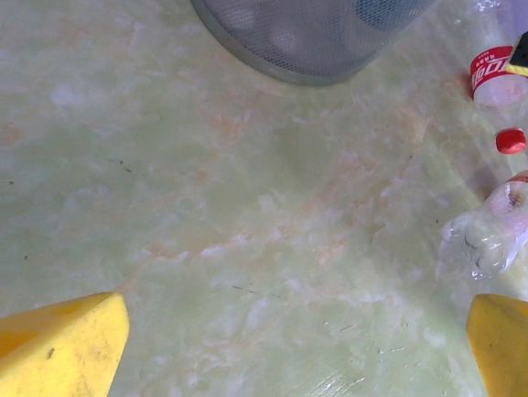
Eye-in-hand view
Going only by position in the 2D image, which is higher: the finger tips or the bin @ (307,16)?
the bin @ (307,16)
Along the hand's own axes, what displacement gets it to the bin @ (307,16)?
0.5 centimetres right / 4.4 centimetres up / 24.1 centimetres forward
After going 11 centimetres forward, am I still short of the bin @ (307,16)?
yes
